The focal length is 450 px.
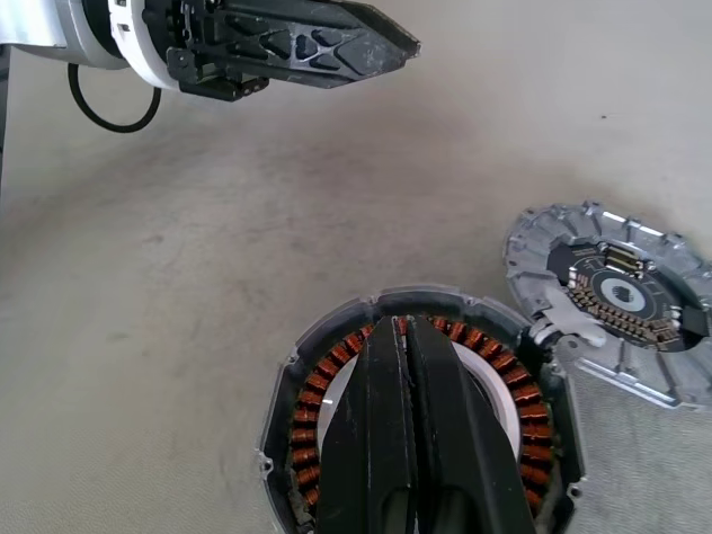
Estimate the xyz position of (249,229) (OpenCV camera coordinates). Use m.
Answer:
(-0.050, -0.018, 0.208)

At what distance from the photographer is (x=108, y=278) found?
0.648ft

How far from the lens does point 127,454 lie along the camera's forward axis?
144 mm

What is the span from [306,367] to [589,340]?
83 millimetres

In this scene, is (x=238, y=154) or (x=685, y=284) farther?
(x=238, y=154)

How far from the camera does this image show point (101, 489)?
0.137 meters

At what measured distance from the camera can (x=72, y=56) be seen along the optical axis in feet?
0.625

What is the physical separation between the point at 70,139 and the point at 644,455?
0.349 m

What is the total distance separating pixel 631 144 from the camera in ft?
0.694

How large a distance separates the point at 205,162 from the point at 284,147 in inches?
1.80

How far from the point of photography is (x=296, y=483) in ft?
0.380

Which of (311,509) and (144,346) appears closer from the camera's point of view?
(311,509)

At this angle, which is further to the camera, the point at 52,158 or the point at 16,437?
the point at 52,158

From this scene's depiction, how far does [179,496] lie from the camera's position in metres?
0.133

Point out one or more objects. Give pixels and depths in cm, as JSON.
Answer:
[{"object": "thick round motor housing", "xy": [536, 439], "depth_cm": 11.5}, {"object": "flat grey ribbed lid", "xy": [615, 300], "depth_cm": 14.5}]

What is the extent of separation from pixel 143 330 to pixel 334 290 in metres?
0.078

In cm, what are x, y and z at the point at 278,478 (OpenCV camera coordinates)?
(-2.0, 5.6, 11.7)

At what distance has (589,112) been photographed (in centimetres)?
23.1
